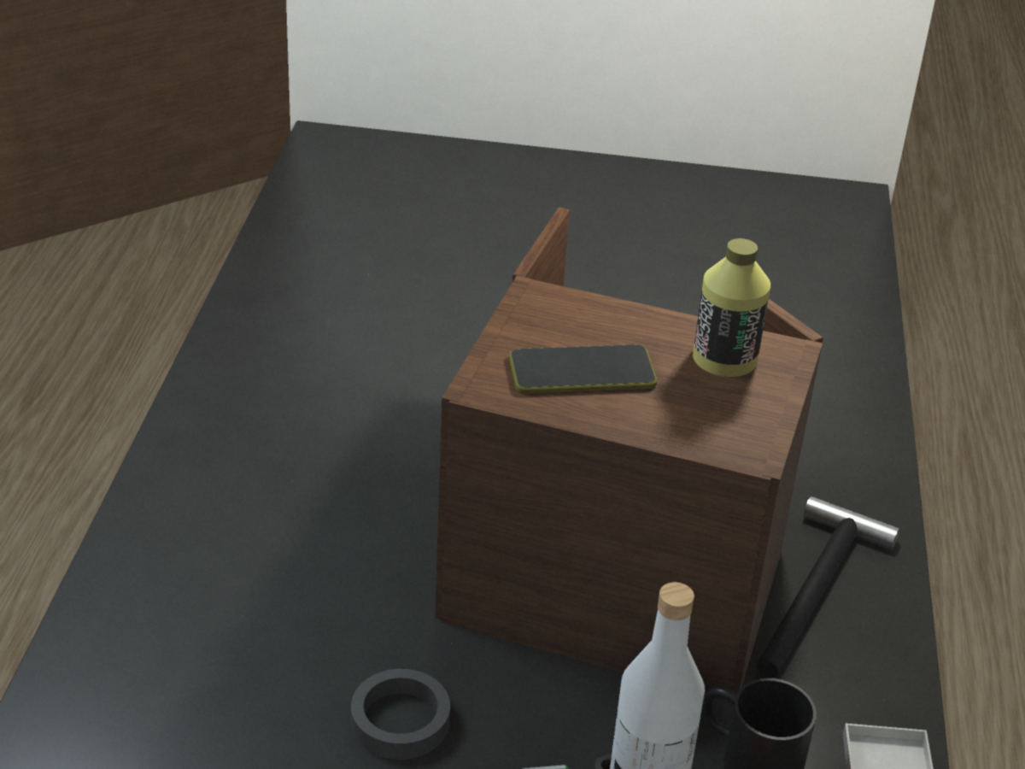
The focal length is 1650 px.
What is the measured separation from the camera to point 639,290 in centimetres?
237.7

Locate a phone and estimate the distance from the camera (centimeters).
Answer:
(582, 369), 168.0 centimeters

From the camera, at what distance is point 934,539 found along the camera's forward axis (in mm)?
3193

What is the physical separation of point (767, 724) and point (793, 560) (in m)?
0.283

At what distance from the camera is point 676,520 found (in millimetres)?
1632

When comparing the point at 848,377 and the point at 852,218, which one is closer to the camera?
the point at 848,377

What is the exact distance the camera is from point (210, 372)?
7.111 ft

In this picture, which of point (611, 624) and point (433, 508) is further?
point (433, 508)

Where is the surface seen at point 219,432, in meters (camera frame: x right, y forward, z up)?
(-0.366, 2.067, -0.060)

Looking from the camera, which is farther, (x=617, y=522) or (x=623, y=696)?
(x=617, y=522)

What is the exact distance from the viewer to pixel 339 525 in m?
1.941

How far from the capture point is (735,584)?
5.427 feet

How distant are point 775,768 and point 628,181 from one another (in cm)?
122.8

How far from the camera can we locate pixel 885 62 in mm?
2542

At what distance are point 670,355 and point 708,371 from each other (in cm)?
4.6

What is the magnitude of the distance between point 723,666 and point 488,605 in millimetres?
260

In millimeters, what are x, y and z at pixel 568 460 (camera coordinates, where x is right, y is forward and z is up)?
(55, 1632, -75)

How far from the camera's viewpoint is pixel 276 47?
3993 millimetres
